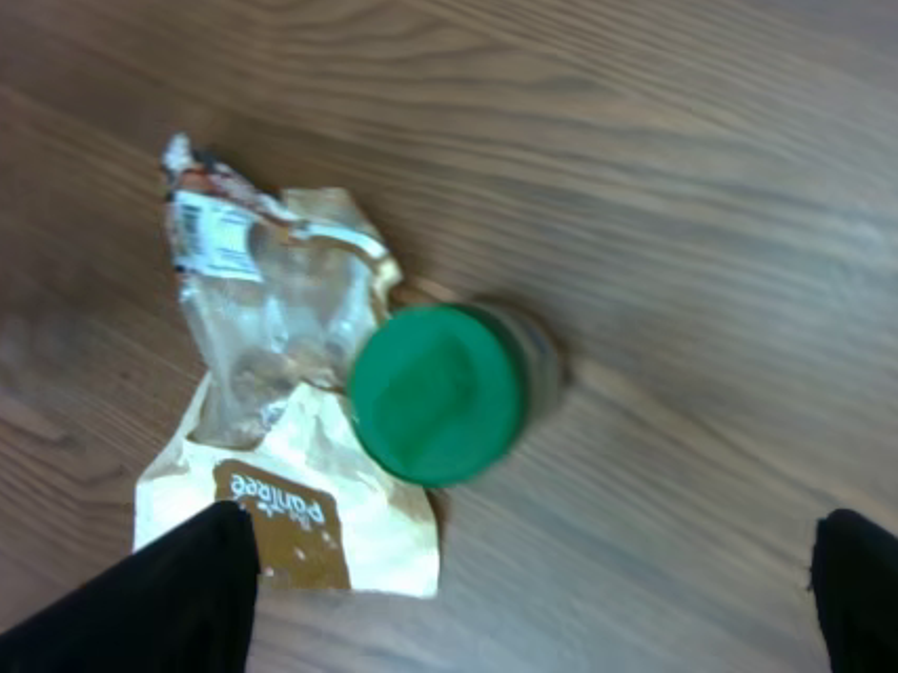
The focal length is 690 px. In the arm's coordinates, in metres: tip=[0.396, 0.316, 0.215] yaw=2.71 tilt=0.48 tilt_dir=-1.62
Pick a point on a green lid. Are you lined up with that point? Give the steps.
Green lid: at (438, 371)
Going straight down, the gripper lands at: (643, 375)
Gap right in the image ≈ -0.067 m
Gap up in the image ≈ 0.008 m
Image right, in the arm's axes = (cos(yaw), sin(yaw)) = (cos(2.71), sin(2.71)) = (-0.908, 0.418)
Image up, in the arm's axes = (-sin(yaw), cos(yaw)) = (-0.418, -0.908)
Move = gap right × image right + gap up × image up = -0.067 × (-0.908, 0.418) + 0.008 × (-0.418, -0.908) = (0.057, -0.035) m
New position = tip + move = (0.396, 0.316) + (0.057, -0.035) = (0.453, 0.281) m
Distance to move = √(0.057² + (-0.035)²) = 0.067 m
Lined up (within 0.02 m)? 0.067 ≥ 0.02, so no
